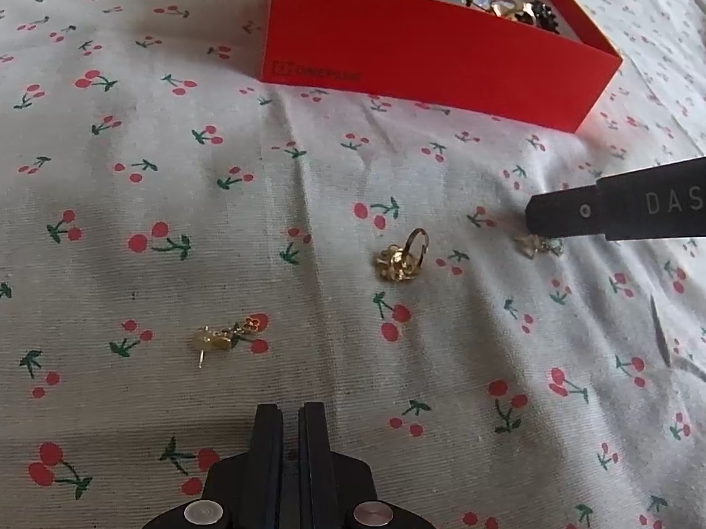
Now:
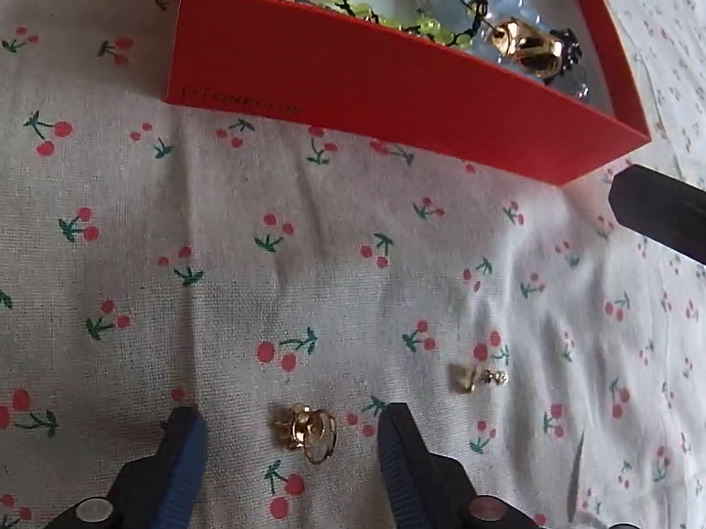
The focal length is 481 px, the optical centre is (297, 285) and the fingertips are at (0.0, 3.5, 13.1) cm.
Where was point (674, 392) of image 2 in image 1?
out of view
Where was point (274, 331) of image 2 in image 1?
[365, 196]
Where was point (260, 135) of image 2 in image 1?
[332, 96]
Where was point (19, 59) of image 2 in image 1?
[149, 51]
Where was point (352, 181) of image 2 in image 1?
[406, 120]
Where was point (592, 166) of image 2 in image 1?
[588, 104]
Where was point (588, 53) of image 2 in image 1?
[561, 23]
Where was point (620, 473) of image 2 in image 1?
[701, 336]
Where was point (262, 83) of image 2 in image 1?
[330, 55]
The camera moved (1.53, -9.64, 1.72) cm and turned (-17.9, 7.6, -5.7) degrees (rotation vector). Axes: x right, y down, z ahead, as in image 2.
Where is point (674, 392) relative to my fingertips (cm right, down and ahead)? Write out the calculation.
In image 1: out of view, so can't triangulate
Depth by eye ≈ 19.0 cm
Right of the camera ≈ 19.9 cm
Down from the camera ≈ 5.6 cm
From the fingertips = (right, down, depth) − fingertips = (19.9, 5.6, 19.0) − (0.0, 3.5, 13.1) = (19.9, 2.1, 5.9) cm
Between the fingers? no
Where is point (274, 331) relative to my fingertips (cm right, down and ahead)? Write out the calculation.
In image 1: (365, 196)
Lens distortion: small
Without the rotation = (365, 196) rotated by (17.9, -7.6, 5.7) degrees = (322, 32)
Disparity in y = 32 − 331 = -299 px
Pixels from centre = 32 − 285 = -253 px
Depth = (focal length × move down − pixels from centre × move ahead) ÷ disparity = (481 × (-9.64) − (-253) × 1.72) ÷ (-299) = (-4636.84 − (-435.16)) ÷ (-299) = -4201.68 ÷ (-299) = 14.1 cm
Right of the camera = (x − centre x) × depth ÷ focal length = (274 − 297) × 14.1 ÷ 481 = -0.7 cm
Down from the camera = (y − centre y) × depth ÷ focal length = (331 − 285) × 14.1 ÷ 481 = 1.3 cm
From the fingertips = (right, down, depth) − fingertips = (-0.7, 1.3, 14.1) − (0.0, 3.5, 13.1) = (-0.7, -2.2, 1.0) cm
Between the fingers? maybe
